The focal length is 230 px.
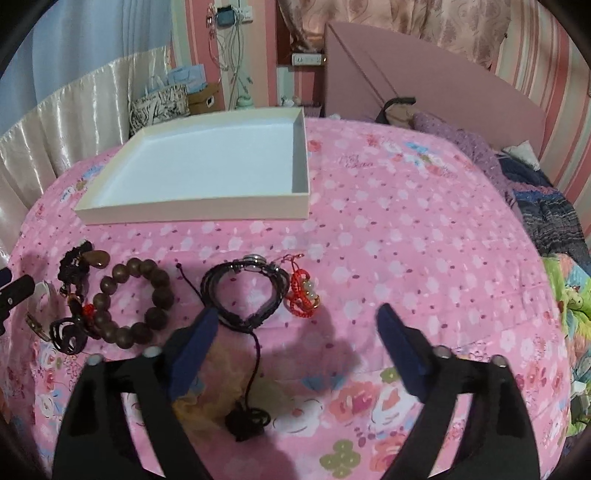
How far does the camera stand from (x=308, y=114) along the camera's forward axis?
3.291ft

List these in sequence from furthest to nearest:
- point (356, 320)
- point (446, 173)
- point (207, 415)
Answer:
point (446, 173) > point (356, 320) > point (207, 415)

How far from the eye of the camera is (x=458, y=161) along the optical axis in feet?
1.07

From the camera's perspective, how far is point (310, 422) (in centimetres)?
11.8

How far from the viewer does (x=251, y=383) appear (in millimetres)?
137

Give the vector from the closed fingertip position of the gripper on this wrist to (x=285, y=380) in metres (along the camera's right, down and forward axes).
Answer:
(-0.008, 0.061, 0.010)

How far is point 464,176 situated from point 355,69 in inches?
34.21

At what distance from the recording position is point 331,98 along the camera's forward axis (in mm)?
913

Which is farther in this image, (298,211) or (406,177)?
(406,177)

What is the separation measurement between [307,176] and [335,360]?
168 mm

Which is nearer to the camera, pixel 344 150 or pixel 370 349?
pixel 370 349

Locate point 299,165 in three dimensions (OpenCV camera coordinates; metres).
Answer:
(0.004, -0.098, 0.278)

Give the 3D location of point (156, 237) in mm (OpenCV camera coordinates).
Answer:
(-153, -5, 218)

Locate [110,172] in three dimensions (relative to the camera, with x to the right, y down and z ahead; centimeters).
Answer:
(-31.4, -11.8, 27.7)

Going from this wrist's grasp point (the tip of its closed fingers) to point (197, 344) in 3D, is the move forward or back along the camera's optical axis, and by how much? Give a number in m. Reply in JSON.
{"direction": "back", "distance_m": 0.050}

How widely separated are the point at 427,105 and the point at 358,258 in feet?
3.99

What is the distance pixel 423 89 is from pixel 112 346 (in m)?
1.41

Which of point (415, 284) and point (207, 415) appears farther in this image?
point (415, 284)

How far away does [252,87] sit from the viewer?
96.5 centimetres

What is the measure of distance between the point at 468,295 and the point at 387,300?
0.302ft

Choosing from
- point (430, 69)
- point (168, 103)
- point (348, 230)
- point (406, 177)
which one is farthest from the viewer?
point (430, 69)

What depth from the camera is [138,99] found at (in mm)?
579

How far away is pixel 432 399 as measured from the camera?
44 millimetres

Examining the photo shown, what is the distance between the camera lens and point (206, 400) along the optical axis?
125 mm

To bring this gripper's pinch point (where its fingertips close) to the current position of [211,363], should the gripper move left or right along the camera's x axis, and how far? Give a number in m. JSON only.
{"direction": "left", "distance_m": 0.064}

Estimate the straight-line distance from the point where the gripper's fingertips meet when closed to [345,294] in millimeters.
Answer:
65

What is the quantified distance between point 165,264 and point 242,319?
10.0cm
